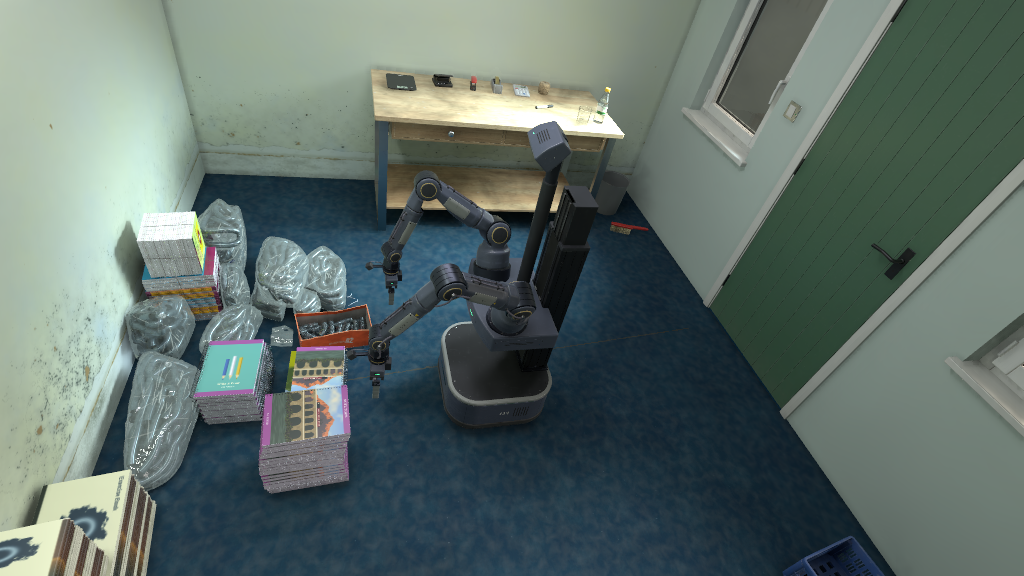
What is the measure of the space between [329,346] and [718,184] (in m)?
2.50

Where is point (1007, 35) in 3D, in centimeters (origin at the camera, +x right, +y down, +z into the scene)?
(174.5, -88.9, 174.7)

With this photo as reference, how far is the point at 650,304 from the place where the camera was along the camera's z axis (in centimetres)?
318.6

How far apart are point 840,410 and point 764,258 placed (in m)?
0.88

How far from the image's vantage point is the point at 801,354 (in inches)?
102.09

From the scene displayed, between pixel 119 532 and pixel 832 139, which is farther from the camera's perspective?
pixel 832 139

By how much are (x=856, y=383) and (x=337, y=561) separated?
2.35 metres

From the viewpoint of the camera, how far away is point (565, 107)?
322.9 cm

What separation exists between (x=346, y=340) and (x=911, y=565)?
268.9cm

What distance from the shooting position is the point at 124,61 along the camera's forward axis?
2.19 m

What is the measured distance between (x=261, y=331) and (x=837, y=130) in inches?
116.66

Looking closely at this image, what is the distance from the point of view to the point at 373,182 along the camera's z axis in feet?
11.83

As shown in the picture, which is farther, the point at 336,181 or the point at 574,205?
the point at 336,181

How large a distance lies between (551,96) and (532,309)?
6.934 ft

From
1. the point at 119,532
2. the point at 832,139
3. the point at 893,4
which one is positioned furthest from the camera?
the point at 832,139

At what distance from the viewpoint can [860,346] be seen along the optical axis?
7.494ft

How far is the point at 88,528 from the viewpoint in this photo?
147.5 centimetres

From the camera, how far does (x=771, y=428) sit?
2.62 m

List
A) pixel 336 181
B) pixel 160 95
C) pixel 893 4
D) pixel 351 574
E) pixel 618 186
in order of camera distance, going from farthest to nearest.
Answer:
1. pixel 618 186
2. pixel 336 181
3. pixel 160 95
4. pixel 893 4
5. pixel 351 574

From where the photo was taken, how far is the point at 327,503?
1929mm

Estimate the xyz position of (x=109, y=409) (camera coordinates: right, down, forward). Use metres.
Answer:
(-1.612, 0.486, 1.987)

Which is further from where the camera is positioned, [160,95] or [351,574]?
[160,95]

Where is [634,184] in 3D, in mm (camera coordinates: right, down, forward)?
(1015, -858, 4112)
